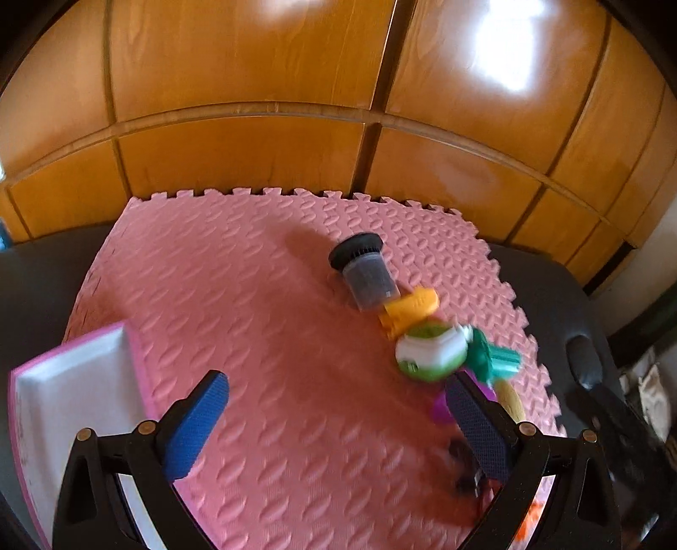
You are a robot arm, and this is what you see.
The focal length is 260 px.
Input: Is pixel (x=245, y=296) located more distant from the camera compared to pixel (x=389, y=167)?
1. Yes
2. No
Output: 2
Input: Estimate depth: pixel (x=414, y=159).
1. 107.2 cm
2. 34.3 cm
3. 60.7 cm
Output: 2
Input: Of pixel (x=135, y=292) and pixel (x=239, y=186), which has the smaller depth?
1. pixel (x=135, y=292)
2. pixel (x=239, y=186)
Output: 1
